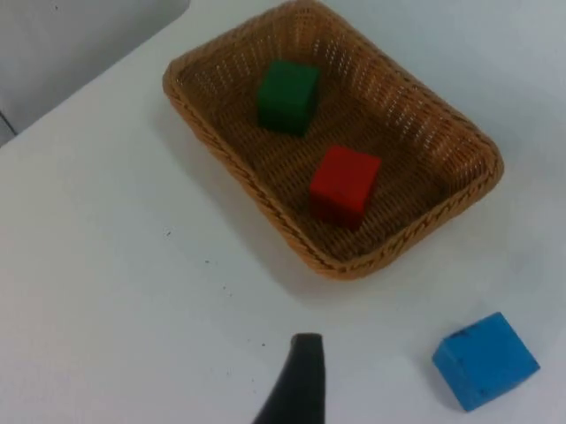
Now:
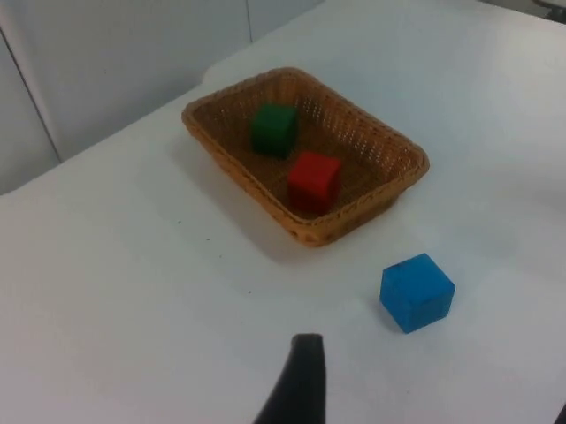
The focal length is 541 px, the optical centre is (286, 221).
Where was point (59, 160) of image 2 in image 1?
[13, 131]
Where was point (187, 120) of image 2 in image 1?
[169, 89]
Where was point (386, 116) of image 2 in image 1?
[433, 64]
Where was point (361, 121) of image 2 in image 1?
[406, 91]
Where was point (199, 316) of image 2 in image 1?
[199, 382]
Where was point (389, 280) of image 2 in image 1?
[451, 353]
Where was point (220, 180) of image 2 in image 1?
[219, 167]
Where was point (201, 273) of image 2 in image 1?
[199, 314]
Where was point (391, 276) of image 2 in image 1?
[454, 350]
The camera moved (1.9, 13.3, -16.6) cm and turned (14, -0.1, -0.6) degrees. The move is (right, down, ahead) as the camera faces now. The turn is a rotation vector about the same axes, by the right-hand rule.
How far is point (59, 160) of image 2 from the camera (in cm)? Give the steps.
Same point in image 1: (13, 131)
Lens distortion: small
With the camera's turn undone = (13, 131) rotated by (-14, 0.1, 0.6) degrees = (17, 261)
Shift in y = 261 - 160 = 101 px
Pixels from centre = 261 - 221 = 40 px
Depth = (focal length * move down - pixels from centre * move ahead) / shift = (541 * 13.3 - 40 * (-16.6)) / 101 = (7195.3 - (-664)) / 101 = 7859.3 / 101 = 77.8 cm
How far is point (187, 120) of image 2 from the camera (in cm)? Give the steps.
Same point in image 1: (169, 89)
Lens distortion: small
With the camera's turn undone = (169, 89) rotated by (-14, 0.1, 0.6) degrees = (174, 223)
Shift in y = 223 - 120 = 103 px
Pixels from centre = 223 - 221 = 2 px
Depth = (focal length * move down - pixels from centre * move ahead) / shift = (541 * 13.3 - 2 * (-16.6)) / 103 = (7195.3 - (-33.2)) / 103 = 7228.5 / 103 = 70.2 cm
